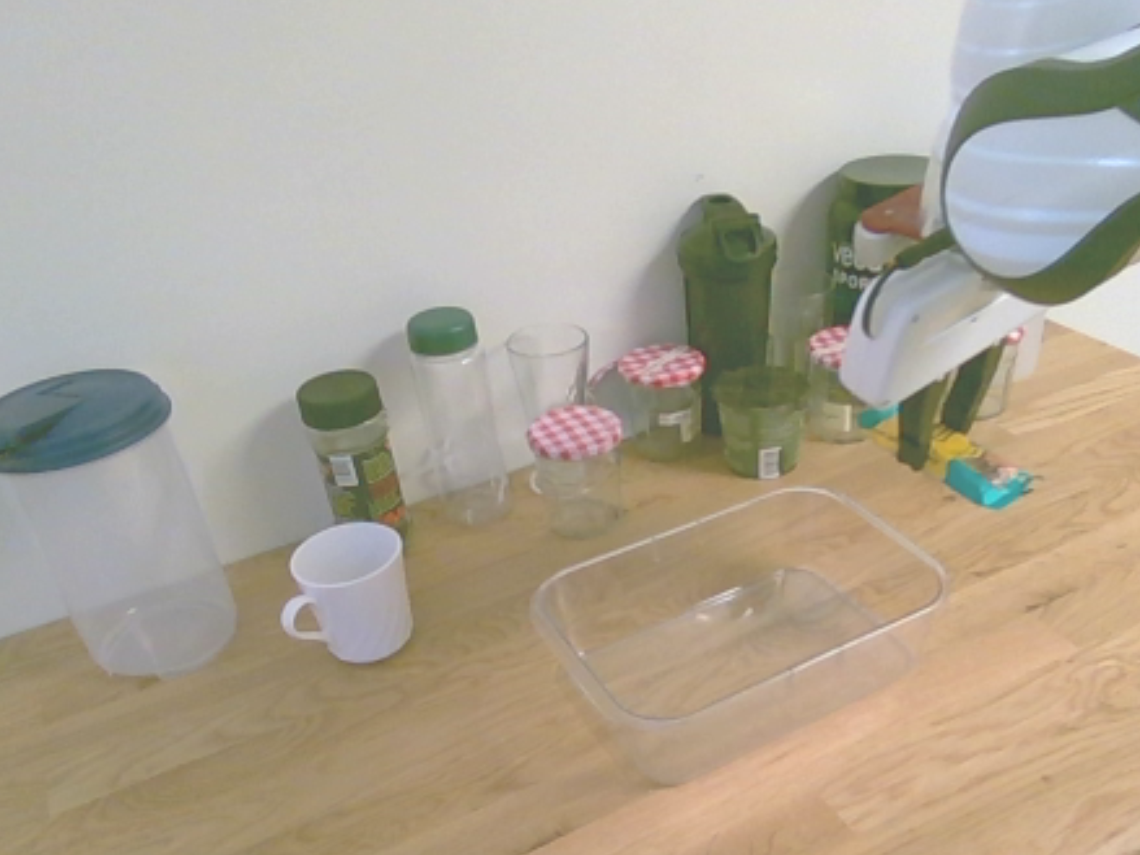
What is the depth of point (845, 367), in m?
0.599
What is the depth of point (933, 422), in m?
0.674
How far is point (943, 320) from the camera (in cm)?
58.9
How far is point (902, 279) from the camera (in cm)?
55.6
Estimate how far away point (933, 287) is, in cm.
55.9
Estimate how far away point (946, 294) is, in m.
0.567
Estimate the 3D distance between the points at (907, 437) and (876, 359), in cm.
13.2
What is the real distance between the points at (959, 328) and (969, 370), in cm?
8.1
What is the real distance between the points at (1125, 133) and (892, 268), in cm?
17.5
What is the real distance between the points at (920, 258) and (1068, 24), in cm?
12.6
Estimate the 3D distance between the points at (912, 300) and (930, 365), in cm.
6.2
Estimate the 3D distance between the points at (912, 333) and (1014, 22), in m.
0.157
